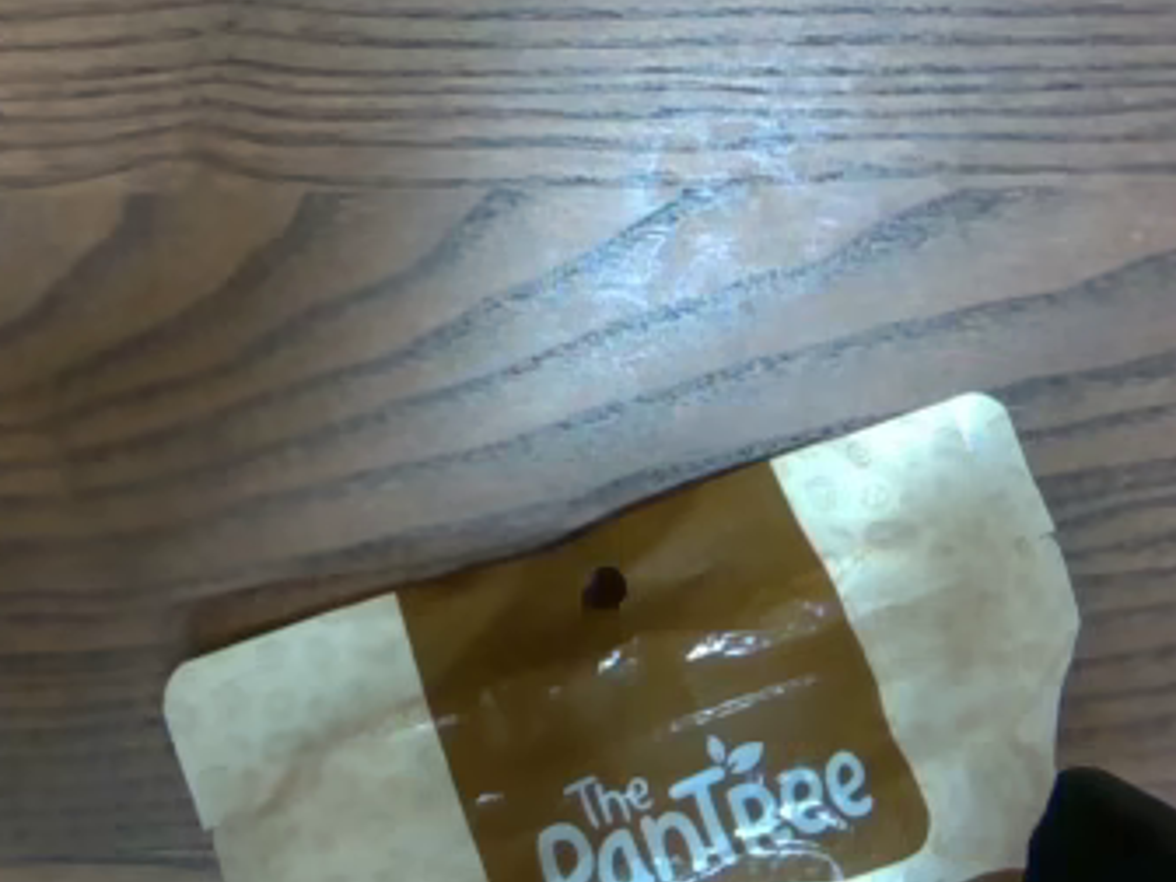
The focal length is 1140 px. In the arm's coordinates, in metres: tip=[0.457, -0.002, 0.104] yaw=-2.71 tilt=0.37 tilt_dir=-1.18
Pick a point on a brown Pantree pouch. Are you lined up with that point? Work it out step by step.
Brown Pantree pouch: at (617, 785)
Where the gripper would land: (438, 557)
Error right in the picture ≈ 0.029 m
Error up in the picture ≈ -0.032 m
Picture right, in the arm's axes = (cos(yaw), sin(yaw)) = (cos(-2.71), sin(-2.71)) = (-0.908, -0.418)
Picture up, in the arm's axes = (-sin(yaw), cos(yaw)) = (0.418, -0.908)
Move = error right * picture right + error up * picture up = 0.029 * (-0.908, -0.418) + (-0.032) * (0.418, -0.908) = (-0.040, 0.017) m
New position = tip + move = (0.457, -0.002) + (-0.040, 0.017) = (0.417, 0.015) m
Length of the move = sqrt((-0.040)^2 + 0.017^2) = 0.043 m
Lined up (within 0.02 m)? 0.043 >= 0.02, so no
